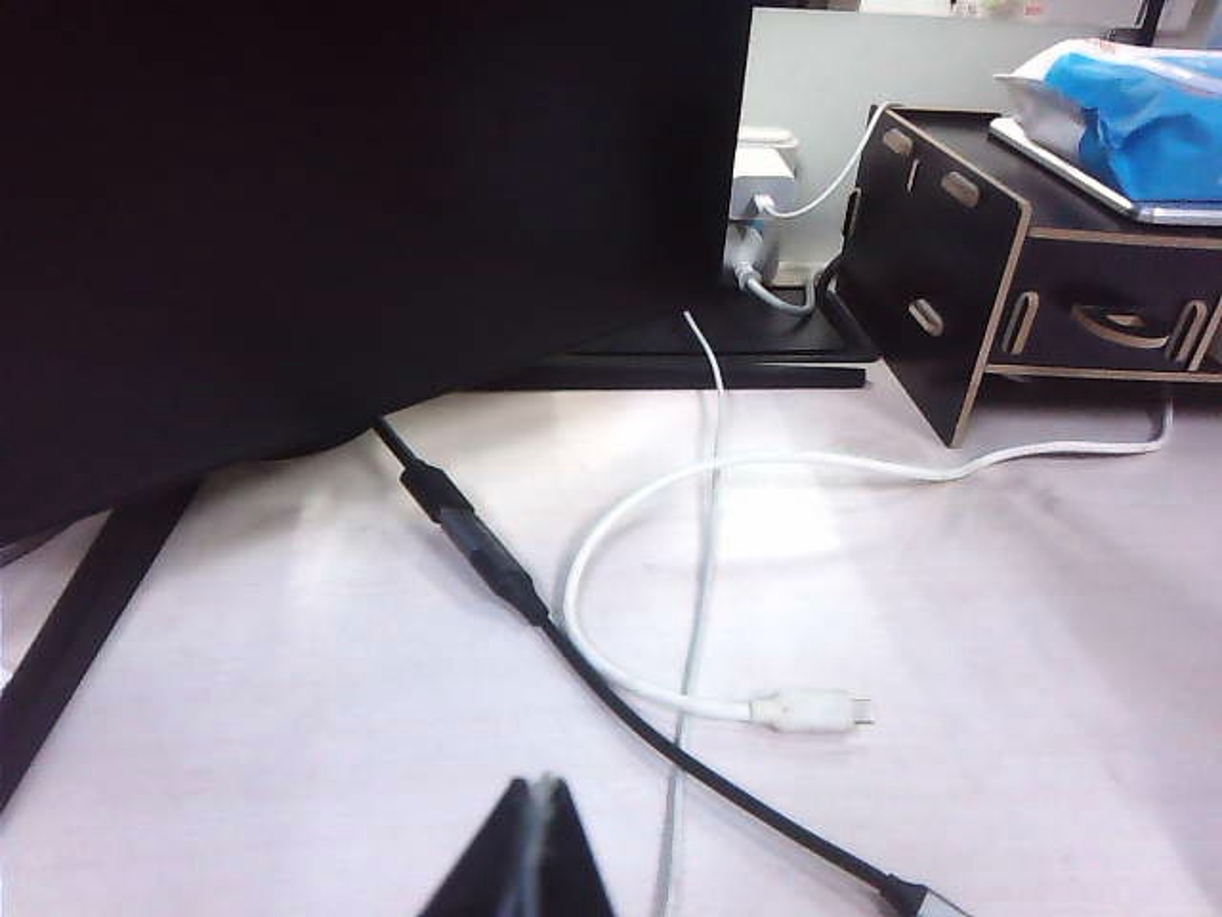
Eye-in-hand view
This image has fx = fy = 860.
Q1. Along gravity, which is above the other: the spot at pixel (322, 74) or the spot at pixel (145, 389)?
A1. spot at pixel (322, 74)

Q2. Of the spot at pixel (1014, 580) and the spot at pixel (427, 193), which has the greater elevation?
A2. spot at pixel (427, 193)

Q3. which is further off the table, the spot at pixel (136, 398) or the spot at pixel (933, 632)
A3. spot at pixel (136, 398)

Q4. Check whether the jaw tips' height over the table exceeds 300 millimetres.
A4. No.

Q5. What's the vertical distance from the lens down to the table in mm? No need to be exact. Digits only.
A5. 221

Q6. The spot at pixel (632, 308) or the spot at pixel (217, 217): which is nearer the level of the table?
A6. spot at pixel (632, 308)

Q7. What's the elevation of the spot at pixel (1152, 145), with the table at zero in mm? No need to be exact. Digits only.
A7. 141

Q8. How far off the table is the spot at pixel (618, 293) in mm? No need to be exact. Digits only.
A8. 67

